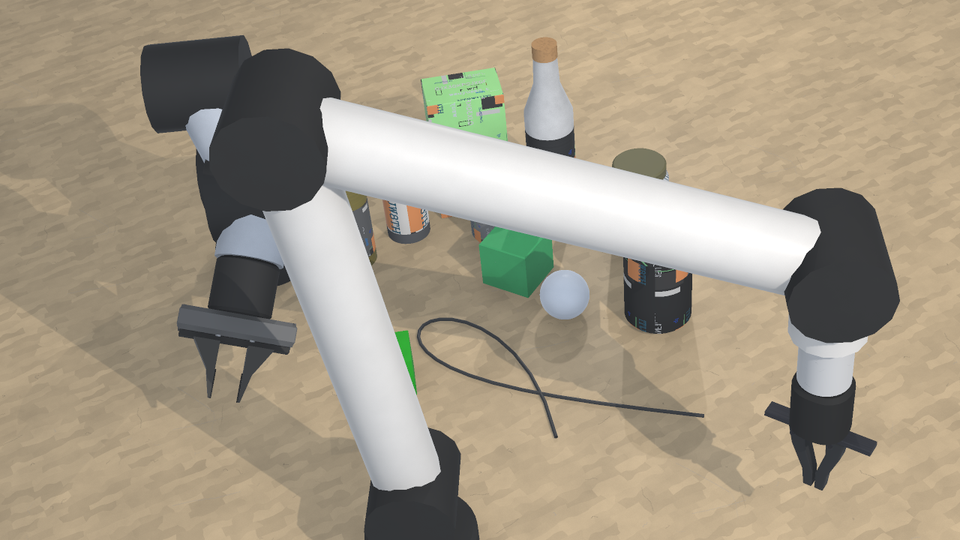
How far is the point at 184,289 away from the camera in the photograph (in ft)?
5.341

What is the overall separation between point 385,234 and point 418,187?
0.717m

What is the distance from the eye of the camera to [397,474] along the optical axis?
3.835ft

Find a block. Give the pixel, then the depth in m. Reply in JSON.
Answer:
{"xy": [515, 260], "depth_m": 1.530}

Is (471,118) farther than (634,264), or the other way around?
(471,118)

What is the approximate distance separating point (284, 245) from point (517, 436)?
469mm

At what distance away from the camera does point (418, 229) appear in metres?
1.649

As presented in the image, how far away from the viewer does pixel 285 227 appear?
995 mm

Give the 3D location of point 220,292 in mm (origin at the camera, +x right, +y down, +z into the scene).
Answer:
(-258, 22, 1323)

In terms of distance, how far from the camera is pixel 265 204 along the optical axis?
3.156ft

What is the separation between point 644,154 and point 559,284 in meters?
0.191

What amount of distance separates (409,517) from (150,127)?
3.082 ft

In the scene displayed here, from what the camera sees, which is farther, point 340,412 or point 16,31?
point 16,31

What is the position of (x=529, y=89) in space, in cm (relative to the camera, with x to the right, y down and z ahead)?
(7.1, -25.8, 190.3)

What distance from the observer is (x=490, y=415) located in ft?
4.665

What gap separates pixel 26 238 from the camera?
1.735m

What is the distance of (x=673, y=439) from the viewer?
1.373 meters

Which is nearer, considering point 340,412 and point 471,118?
point 340,412
